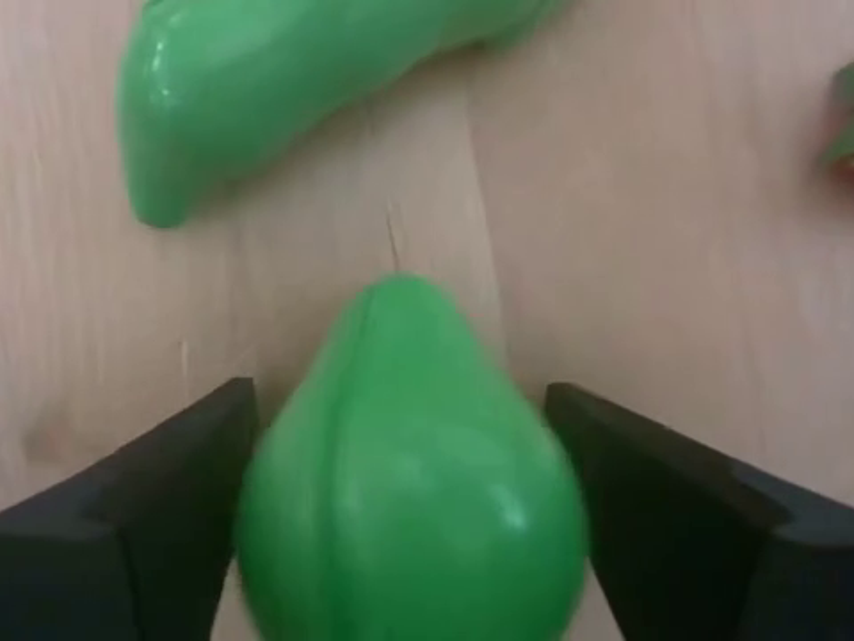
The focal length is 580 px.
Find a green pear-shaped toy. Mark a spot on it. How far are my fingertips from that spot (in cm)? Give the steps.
Where the fingertips would meet: pixel (408, 415), depth ≈ 10.9 cm
Green pear-shaped toy: pixel (413, 517), depth ≈ 7.0 cm
Ahead = object depth − fingertip depth = 7.0 − 10.9 = -3.9 cm
Right of the fingertips ≈ -0.3 cm
Down from the fingertips ≈ 0.6 cm
Distance = √(ahead² + right² + down²) = √((-3.9)² + (-0.3)² + 0.6²) = 4.0 cm
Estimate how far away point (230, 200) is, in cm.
10.9
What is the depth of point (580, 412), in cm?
9.6
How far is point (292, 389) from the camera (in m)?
0.110
